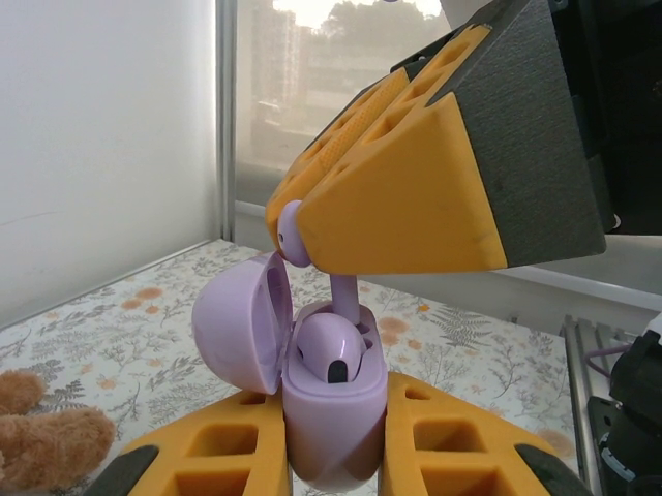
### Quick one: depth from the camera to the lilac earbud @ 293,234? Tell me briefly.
Looks like 9.0 centimetres.

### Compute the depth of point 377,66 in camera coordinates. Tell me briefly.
Roughly 77.1 centimetres from the viewpoint.

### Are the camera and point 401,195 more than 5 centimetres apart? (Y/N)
Y.

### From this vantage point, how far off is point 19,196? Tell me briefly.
It's 57.5 centimetres away.

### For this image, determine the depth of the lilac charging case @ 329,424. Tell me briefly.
Roughly 6.9 centimetres.

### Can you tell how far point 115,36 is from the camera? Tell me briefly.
Around 64.1 centimetres.

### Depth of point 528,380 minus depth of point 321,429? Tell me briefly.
My estimate is 47.5 centimetres.

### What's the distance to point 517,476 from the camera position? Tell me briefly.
5.4 centimetres or so.

